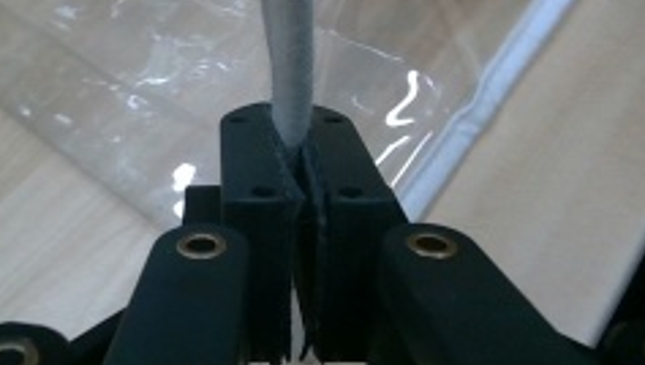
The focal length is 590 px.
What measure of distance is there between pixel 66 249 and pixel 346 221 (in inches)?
5.11

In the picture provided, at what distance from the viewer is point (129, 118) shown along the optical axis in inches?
8.26

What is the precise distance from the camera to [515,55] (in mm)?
217

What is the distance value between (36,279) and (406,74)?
0.468 ft

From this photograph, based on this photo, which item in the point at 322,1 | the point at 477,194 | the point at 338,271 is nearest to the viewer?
the point at 338,271

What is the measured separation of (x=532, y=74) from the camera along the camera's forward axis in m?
0.211

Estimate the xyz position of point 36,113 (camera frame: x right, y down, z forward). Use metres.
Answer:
(-0.109, -0.027, 0.214)

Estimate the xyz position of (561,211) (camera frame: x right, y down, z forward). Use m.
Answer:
(0.069, 0.008, 0.183)

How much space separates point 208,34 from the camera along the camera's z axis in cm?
23.1

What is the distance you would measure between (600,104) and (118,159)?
0.530 ft

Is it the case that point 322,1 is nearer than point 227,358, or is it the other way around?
point 227,358

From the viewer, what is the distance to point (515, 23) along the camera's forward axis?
22.5 cm

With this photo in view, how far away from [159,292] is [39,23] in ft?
0.719

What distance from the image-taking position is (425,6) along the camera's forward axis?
9.14 inches

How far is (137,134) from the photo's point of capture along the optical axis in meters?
0.206

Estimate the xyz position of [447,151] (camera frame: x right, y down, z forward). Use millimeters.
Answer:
(39, -10, 196)

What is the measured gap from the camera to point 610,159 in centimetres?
19.2

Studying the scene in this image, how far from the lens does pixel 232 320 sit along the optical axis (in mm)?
63

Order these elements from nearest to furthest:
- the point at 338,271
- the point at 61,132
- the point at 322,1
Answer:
the point at 338,271, the point at 61,132, the point at 322,1

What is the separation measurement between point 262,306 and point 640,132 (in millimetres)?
158

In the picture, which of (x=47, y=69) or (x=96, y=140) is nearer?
(x=96, y=140)

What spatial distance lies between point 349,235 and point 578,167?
0.128m
